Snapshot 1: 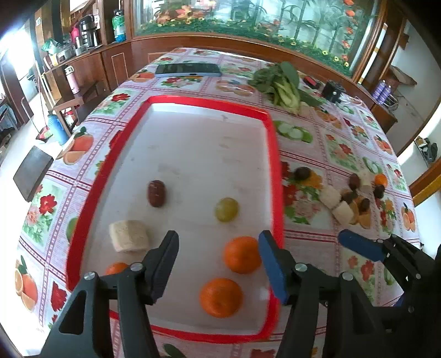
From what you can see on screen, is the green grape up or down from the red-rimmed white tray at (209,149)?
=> down
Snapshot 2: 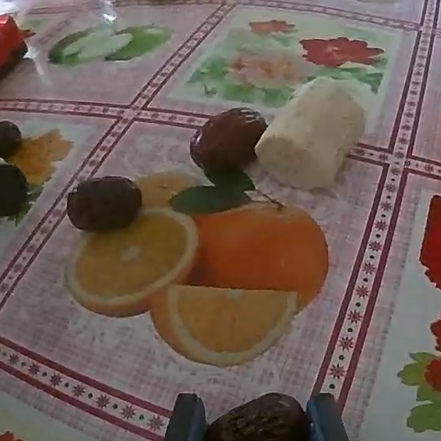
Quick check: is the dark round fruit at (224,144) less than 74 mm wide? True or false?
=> true
